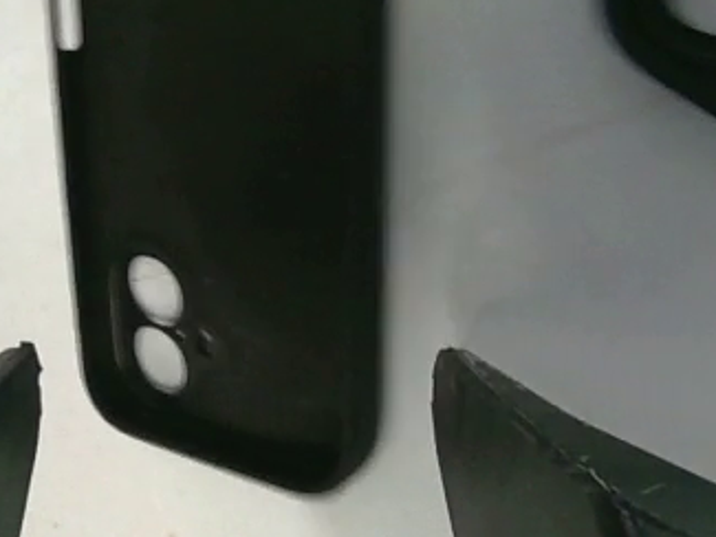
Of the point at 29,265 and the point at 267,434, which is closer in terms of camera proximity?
the point at 267,434

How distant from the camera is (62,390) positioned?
0.227 meters

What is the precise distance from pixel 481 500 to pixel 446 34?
7.7 centimetres

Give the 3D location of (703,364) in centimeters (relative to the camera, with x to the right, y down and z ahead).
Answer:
(5.4, 1.5, 14.4)

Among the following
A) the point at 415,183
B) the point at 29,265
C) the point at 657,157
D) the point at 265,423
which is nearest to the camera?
the point at 657,157

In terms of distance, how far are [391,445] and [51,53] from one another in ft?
0.372

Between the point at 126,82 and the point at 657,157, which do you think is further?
the point at 126,82

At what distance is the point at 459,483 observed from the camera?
0.134 metres

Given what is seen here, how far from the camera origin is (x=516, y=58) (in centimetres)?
14.5

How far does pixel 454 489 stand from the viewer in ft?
0.452

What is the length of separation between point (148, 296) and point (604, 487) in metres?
0.132

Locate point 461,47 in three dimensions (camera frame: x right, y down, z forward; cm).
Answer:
(1.7, -3.7, 14.9)

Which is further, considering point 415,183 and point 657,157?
point 415,183

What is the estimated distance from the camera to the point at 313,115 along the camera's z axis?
158 millimetres

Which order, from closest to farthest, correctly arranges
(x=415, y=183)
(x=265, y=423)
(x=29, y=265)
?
(x=415, y=183) < (x=265, y=423) < (x=29, y=265)

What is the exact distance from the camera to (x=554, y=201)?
0.149m

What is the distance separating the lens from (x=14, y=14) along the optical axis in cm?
19.9

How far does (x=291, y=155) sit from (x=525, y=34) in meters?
0.047

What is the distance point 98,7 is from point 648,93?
0.110 m

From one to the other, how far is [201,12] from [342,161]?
41mm

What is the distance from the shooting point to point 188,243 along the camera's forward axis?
183 millimetres

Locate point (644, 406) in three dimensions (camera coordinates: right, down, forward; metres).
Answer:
(0.047, 0.023, 0.151)

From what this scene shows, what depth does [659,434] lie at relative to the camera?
151 millimetres
